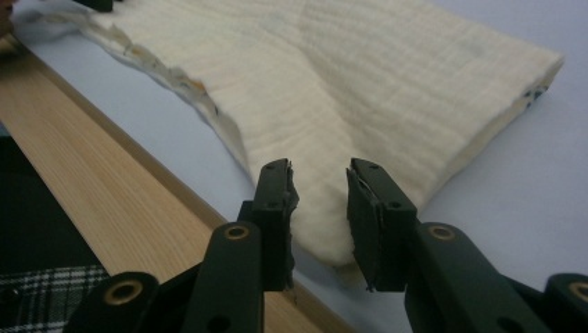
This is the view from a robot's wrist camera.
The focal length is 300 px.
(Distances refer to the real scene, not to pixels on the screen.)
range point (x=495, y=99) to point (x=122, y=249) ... 17.9cm
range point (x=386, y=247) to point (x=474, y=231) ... 7.1cm
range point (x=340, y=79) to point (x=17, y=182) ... 22.8cm
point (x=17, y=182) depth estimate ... 20.6cm
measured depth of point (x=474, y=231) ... 12.1cm
